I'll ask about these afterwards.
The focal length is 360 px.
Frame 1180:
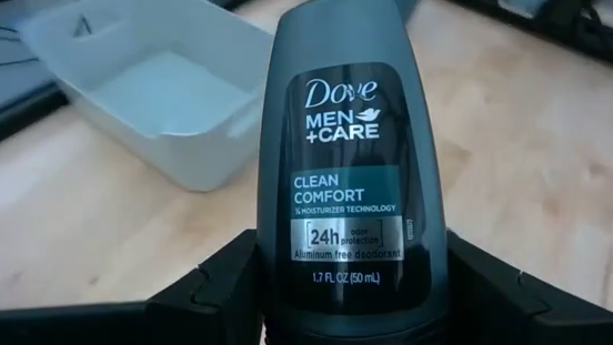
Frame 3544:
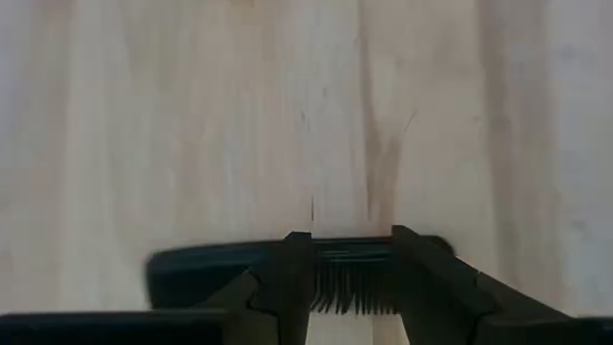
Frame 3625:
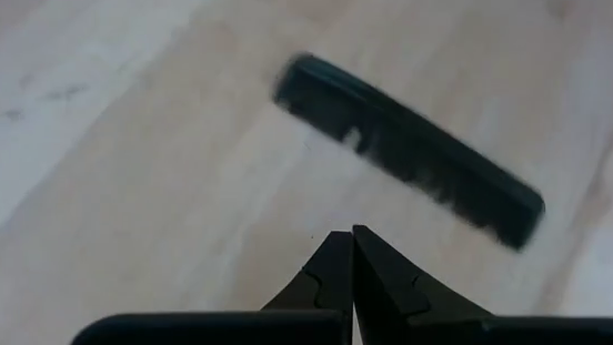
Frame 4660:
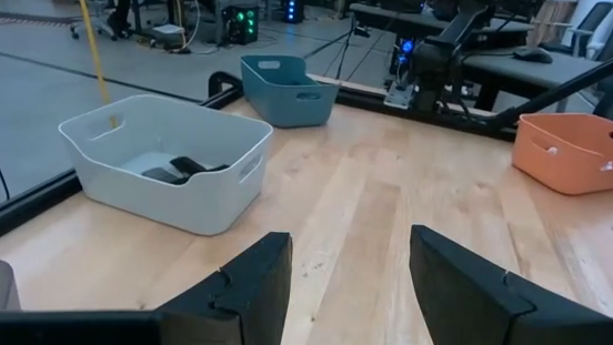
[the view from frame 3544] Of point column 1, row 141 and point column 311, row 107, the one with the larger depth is point column 1, row 141.
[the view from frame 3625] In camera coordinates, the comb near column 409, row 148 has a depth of 0.153 meters.
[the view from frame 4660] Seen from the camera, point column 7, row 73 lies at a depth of 2.988 meters.
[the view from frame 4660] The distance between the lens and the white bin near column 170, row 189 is 0.342 meters.
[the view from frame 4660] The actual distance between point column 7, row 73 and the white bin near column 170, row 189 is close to 3.616 meters.
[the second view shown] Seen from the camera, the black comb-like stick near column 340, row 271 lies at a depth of 0.142 meters.
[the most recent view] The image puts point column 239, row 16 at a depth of 4.454 meters.
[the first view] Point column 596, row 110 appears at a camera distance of 0.416 meters.
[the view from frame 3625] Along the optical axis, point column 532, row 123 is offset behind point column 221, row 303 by 0.037 meters.
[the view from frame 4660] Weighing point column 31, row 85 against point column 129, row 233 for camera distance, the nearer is point column 129, row 233.
